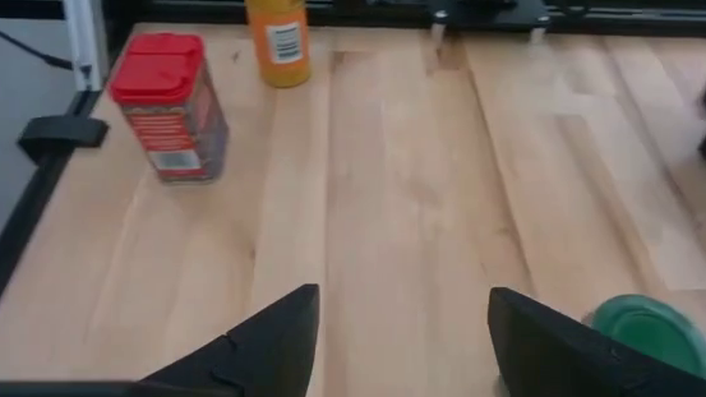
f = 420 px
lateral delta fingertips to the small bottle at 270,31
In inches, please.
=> left 3.7
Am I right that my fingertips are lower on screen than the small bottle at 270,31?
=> yes
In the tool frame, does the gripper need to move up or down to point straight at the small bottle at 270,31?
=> up
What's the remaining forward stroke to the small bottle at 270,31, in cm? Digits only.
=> 26.7
